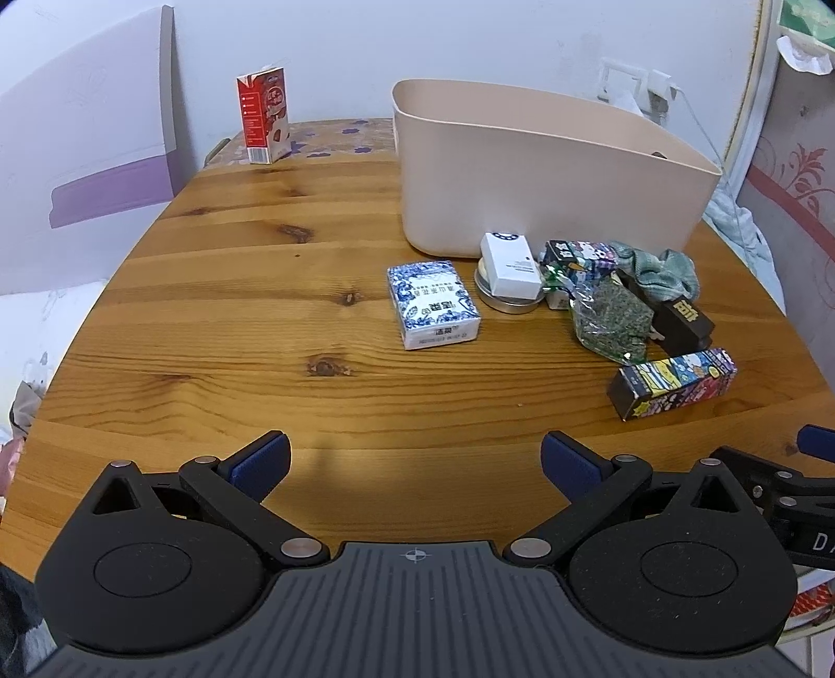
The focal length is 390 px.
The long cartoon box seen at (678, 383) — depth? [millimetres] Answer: 204 mm
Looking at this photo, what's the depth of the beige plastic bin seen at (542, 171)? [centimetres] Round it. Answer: 24 cm
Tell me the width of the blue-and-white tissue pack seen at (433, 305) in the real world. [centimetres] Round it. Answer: 5 cm
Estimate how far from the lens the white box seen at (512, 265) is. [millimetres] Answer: 250 mm
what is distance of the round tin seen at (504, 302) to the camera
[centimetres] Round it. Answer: 26 cm
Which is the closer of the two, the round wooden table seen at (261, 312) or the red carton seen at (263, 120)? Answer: the round wooden table
